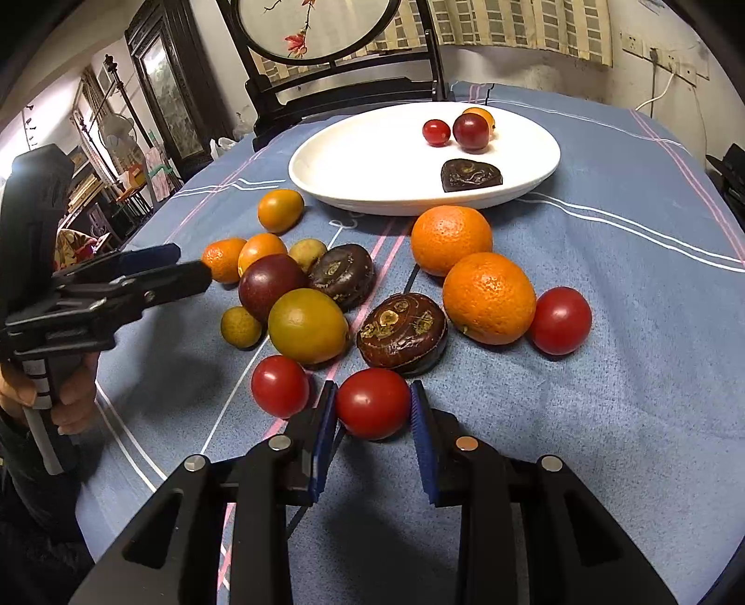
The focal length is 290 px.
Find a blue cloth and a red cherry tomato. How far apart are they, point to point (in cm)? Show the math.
Blue cloth: pixel (596, 244), depth ~ 14.7 cm
Red cherry tomato: pixel (373, 399), depth ~ 10.4 cm
Offset across the image ~ 17.1 cm
Depth offset = 14.7 - 10.4 = 4.3 cm
Straight-line distance = sqrt(offset across the image**2 + depth offset**2) = sqrt(17.1**2 + 4.3**2) = 17.6 cm
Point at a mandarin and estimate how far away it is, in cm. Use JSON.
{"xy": [487, 292], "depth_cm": 10.6}
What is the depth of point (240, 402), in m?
0.144
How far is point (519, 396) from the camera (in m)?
0.112
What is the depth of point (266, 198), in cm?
21.7
